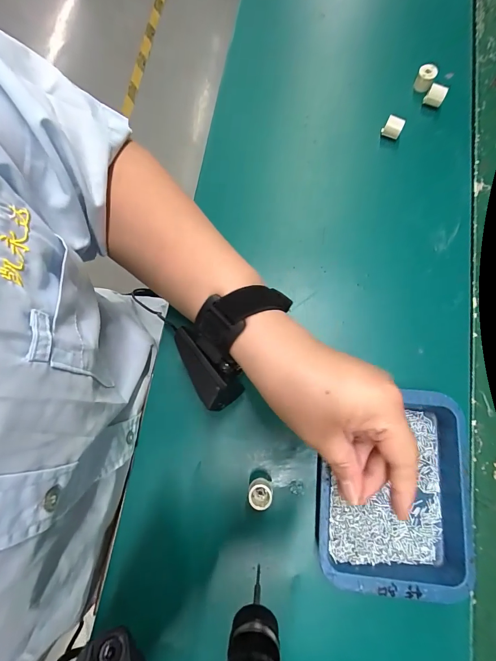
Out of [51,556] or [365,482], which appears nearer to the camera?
[51,556]

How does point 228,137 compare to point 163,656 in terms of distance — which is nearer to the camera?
point 163,656

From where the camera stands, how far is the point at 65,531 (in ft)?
0.630

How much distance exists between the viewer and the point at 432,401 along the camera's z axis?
0.912ft

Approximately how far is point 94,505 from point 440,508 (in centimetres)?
28.2

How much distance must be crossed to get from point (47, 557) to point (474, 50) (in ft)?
2.088

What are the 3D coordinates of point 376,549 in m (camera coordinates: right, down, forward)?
(0.108, 0.184, 0.266)

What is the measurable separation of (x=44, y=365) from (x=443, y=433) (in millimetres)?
315

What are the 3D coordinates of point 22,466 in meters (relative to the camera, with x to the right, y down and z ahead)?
(-0.106, 0.064, 0.149)

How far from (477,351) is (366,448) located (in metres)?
0.172

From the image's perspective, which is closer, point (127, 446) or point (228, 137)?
point (127, 446)

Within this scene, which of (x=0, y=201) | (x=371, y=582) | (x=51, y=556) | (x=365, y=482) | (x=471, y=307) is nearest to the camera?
(x=0, y=201)

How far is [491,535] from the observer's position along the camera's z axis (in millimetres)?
271

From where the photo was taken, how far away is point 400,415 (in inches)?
7.16

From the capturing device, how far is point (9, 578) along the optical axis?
0.149 metres

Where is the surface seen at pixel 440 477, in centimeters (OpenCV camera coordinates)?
(17.0, 13.0, 28.0)

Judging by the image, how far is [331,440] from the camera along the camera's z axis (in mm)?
202

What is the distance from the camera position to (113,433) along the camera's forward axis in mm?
258

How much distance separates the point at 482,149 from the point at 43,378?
0.470m

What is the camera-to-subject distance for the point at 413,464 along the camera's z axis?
0.612 ft

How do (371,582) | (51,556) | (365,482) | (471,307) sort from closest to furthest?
1. (51,556)
2. (365,482)
3. (371,582)
4. (471,307)

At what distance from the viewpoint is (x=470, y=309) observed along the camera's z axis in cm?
31.3

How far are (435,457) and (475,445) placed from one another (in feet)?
0.131
